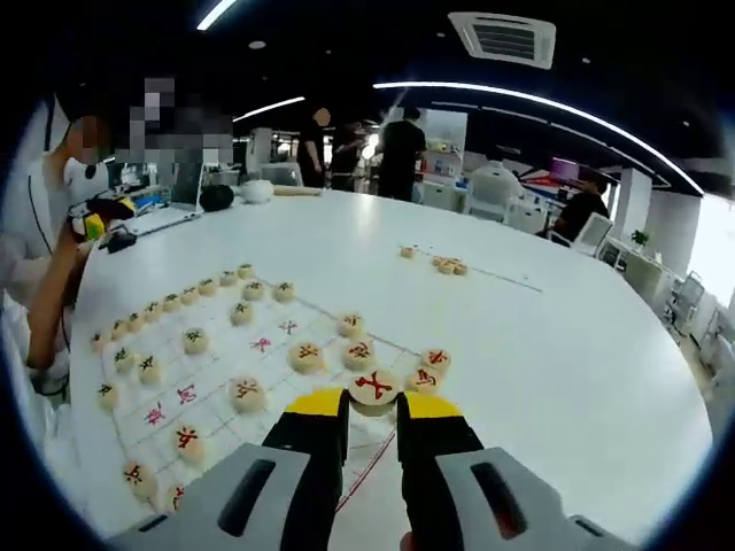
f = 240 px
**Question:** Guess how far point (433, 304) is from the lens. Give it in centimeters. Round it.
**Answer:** Point (433, 304) sits about 30 cm away.

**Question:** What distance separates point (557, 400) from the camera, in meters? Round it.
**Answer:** 0.15 m from the camera.

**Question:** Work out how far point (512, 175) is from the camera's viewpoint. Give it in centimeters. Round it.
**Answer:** I'd say 206 cm.

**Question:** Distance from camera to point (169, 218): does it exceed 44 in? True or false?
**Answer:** false

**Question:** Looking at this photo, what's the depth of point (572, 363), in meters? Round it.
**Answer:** I'd say 0.20 m.

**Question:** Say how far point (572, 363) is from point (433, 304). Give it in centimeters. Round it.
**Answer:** That's roughly 19 cm.

